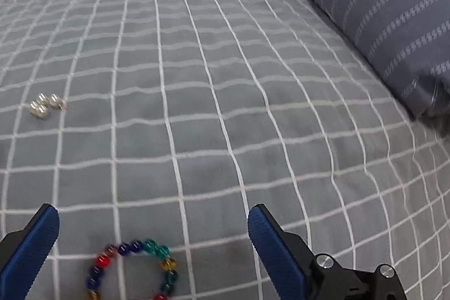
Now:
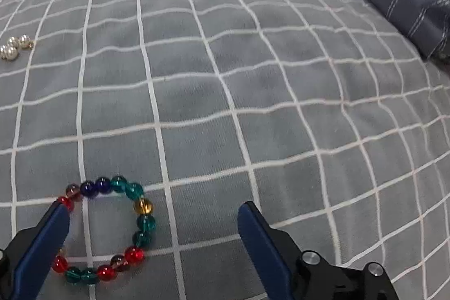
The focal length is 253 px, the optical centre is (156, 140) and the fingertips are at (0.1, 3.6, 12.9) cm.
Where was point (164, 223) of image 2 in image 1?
[185, 276]
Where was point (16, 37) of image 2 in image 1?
[46, 95]
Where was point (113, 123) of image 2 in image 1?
[144, 194]
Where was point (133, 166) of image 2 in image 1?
[161, 232]
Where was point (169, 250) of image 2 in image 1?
[188, 297]
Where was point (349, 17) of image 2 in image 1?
[347, 87]
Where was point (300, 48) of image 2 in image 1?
[301, 126]
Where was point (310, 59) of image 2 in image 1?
[308, 135]
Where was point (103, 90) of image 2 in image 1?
[134, 163]
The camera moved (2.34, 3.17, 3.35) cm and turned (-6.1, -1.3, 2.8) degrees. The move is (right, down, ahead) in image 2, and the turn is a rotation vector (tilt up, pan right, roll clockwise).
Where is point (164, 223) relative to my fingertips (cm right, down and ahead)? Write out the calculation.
In image 1: (185, 276)
Lens distortion: too large to triangulate
Depth by eye ≈ 13.2 cm
Right of the camera ≈ 0.4 cm
Down from the camera ≈ 4.5 cm
From the fingertips = (right, down, depth) − fingertips = (0.4, 4.5, 13.2) − (0.1, 3.6, 12.9) = (0.3, 0.9, 0.3) cm
Between the fingers? yes
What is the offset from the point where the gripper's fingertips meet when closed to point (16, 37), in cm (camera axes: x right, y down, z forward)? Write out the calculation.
In image 1: (46, 95)
Lens distortion: too large to triangulate
Depth by eye ≈ 19.7 cm
Right of the camera ≈ -13.3 cm
Down from the camera ≈ -9.8 cm
From the fingertips = (right, down, depth) − fingertips = (-13.3, -9.8, 19.7) − (0.1, 3.6, 12.9) = (-13.4, -13.4, 6.8) cm
Between the fingers? no
